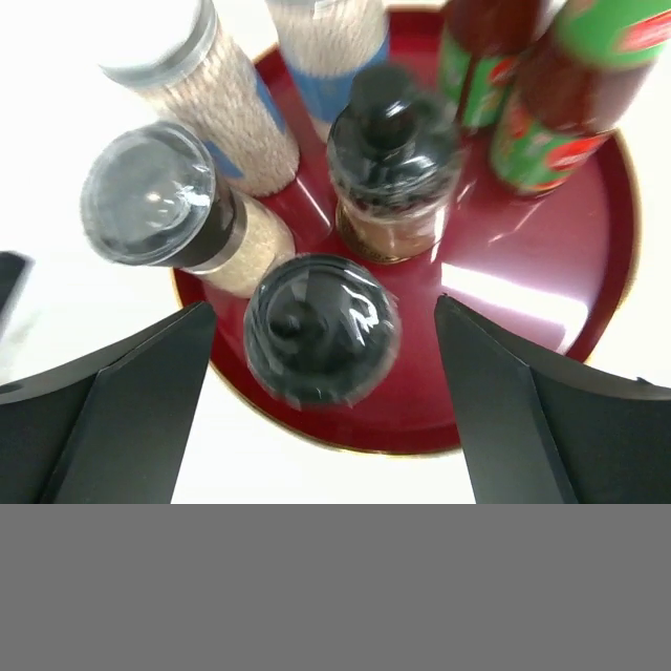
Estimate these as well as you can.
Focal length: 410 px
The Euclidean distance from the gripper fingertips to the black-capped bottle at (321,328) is 1.4cm.
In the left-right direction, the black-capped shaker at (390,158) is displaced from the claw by 2.7cm to the right.
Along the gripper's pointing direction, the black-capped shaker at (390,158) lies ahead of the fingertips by 5.7cm.
